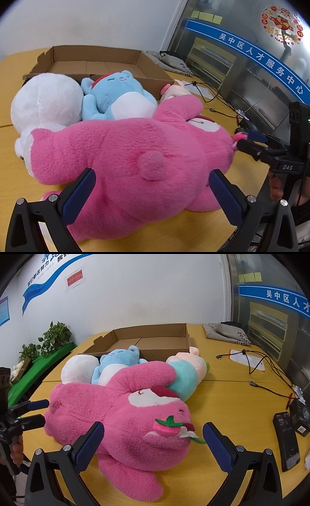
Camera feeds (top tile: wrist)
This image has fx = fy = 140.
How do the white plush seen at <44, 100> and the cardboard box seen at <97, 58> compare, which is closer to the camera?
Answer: Out of the white plush seen at <44, 100> and the cardboard box seen at <97, 58>, closest to the camera is the white plush.
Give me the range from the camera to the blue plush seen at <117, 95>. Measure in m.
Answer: The blue plush seen at <117, 95> is at a depth of 0.238 metres.
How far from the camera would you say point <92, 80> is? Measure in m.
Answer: In camera coordinates, point <92, 80> has a depth of 0.289 metres.
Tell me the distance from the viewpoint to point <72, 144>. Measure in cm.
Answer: From the viewpoint of this photo, point <72, 144> is 12.7 centimetres away.
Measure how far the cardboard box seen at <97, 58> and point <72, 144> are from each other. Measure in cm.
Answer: The segment joining the cardboard box seen at <97, 58> and point <72, 144> has a length of 57.9 centimetres.
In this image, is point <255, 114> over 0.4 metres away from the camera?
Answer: yep
